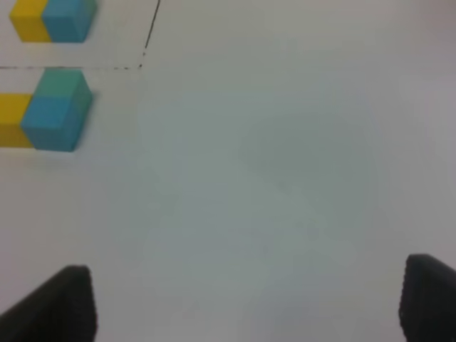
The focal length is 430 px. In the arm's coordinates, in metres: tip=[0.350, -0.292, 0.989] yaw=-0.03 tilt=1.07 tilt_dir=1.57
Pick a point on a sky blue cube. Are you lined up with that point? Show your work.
Sky blue cube: at (58, 121)
Where the gripper would land, going straight down: below the picture
Offset right in the picture ≈ -0.168 m
Offset up in the picture ≈ 0.251 m
Picture right, in the arm's axes = (cos(yaw), sin(yaw)) = (cos(-0.03), sin(-0.03)) = (1.000, -0.030)
Picture up, in the arm's axes = (-sin(yaw), cos(yaw)) = (0.030, 1.000)
Move = offset right × picture right + offset up × picture up = -0.168 × (1.000, -0.030) + 0.251 × (0.030, 1.000) = (-0.160, 0.256) m
Goal = tip + move = (0.350, -0.292) + (-0.160, 0.256) = (0.190, -0.036) m
Length of the move = √((-0.160)² + 0.256²) = 0.302 m
Lined up (within 0.02 m)? 0.302 ≥ 0.02, so no
